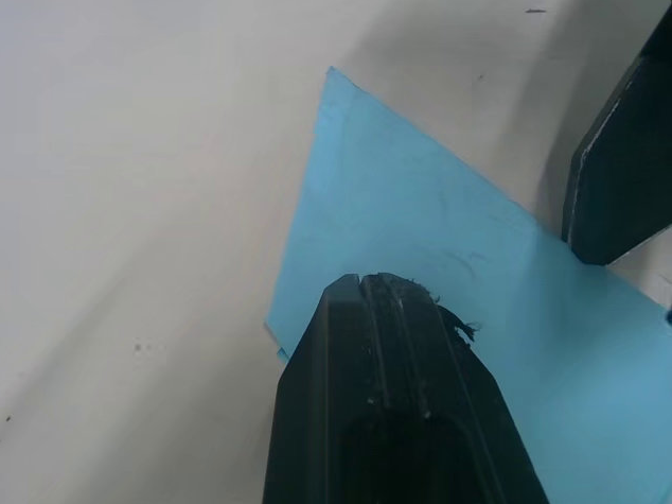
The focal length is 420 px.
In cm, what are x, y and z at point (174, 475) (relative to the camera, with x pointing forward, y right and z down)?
(8.6, -3.4, 4.7)

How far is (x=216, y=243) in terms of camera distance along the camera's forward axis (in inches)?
4.42

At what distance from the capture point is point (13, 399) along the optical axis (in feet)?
0.321

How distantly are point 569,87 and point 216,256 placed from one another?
0.116 m

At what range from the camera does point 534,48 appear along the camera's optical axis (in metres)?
0.134

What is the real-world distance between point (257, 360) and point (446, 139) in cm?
7.9

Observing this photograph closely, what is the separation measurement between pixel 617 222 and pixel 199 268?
0.322 feet

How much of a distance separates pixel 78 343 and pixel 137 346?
0.62 inches

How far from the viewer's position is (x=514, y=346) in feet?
0.292

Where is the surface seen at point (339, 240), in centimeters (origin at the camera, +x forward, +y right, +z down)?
(10.5, 0.1, -0.3)

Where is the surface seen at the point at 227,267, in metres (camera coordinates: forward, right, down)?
(0.108, -0.028, 0.004)

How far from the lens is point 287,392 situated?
6.4 cm

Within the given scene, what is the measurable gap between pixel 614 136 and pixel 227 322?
0.095m

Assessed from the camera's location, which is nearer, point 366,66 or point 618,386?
point 618,386

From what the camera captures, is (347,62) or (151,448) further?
(347,62)

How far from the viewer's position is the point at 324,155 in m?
0.117

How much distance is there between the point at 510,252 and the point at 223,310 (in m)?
0.071

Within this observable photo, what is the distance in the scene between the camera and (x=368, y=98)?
12.7 cm

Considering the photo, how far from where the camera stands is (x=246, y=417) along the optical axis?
9.1 cm

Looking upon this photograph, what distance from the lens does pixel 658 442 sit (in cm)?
7.9
